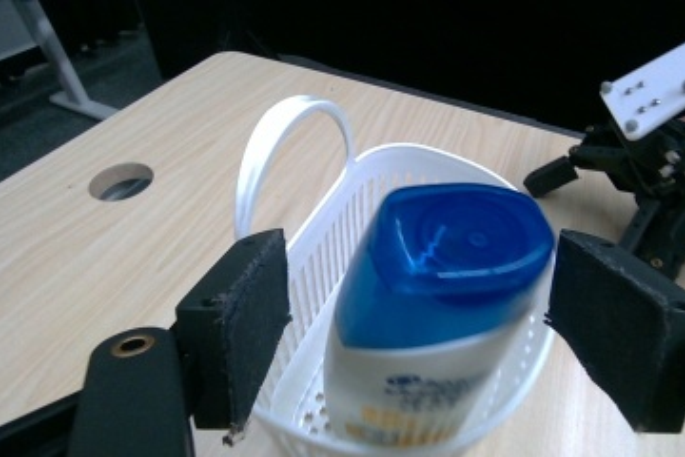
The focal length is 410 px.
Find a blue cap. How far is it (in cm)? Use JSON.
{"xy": [450, 261], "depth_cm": 9.4}
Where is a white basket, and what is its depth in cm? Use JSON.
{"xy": [396, 166], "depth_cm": 23.3}
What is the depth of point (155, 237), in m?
0.303
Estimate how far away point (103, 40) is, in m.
1.809
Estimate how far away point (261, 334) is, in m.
0.083
